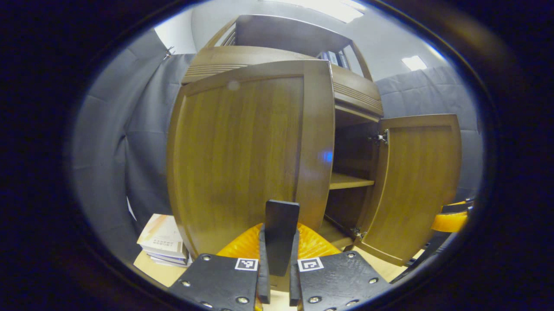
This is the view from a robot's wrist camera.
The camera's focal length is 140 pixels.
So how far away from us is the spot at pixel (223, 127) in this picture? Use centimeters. 15.6 centimeters
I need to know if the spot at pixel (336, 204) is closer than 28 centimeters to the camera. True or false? False
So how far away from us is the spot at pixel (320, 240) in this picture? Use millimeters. 90 millimeters
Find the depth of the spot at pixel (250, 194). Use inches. 5.8 inches
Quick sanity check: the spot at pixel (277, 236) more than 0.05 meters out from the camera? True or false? True
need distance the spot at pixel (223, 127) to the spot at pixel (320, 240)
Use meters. 0.169 meters
